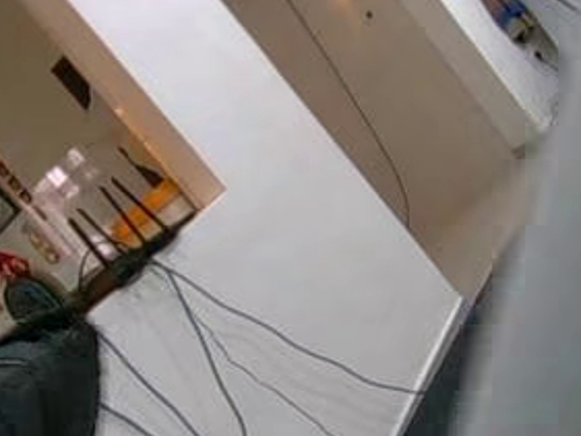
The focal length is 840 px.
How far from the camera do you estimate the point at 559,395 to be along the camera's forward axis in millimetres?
87

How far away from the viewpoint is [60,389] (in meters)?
0.093

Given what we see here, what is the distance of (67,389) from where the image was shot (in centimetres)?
9.4

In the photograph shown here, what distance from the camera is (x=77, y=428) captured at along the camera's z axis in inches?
3.78

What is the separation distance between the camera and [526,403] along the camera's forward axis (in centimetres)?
9.1
